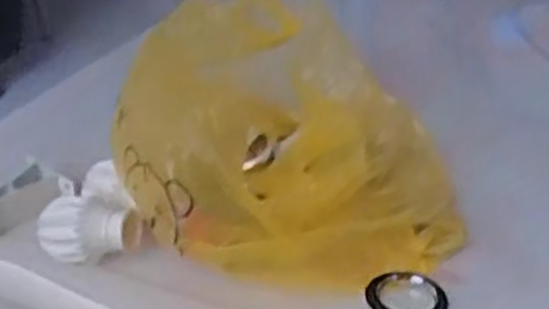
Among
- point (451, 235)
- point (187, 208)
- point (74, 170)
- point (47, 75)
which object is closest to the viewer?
point (187, 208)

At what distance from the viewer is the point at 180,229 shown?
65.5cm

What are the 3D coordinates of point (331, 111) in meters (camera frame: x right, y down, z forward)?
(0.057, -0.043, 0.860)

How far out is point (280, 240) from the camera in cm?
67.5

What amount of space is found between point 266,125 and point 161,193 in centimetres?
20.9

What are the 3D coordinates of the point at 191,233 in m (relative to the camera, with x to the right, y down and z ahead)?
(-0.064, 0.061, 0.654)

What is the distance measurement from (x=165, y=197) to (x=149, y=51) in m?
0.16

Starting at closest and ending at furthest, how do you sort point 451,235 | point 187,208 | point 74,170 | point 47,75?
point 187,208, point 451,235, point 74,170, point 47,75

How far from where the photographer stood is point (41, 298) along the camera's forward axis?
0.74 m

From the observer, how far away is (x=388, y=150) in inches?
32.07

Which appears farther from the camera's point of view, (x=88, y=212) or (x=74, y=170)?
(x=74, y=170)

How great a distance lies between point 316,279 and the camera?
2.220 feet

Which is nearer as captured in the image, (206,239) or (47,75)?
(206,239)

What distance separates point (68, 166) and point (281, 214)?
0.65 m

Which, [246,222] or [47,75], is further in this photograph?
[47,75]

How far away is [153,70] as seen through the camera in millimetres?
760

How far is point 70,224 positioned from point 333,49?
35.0cm

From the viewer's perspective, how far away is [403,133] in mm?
838

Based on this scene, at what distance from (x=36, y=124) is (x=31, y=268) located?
42.8cm

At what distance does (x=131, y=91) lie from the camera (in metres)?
0.75

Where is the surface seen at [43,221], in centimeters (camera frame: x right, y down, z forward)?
(-19.4, 5.7, 71.0)

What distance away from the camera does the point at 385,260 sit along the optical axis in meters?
0.70
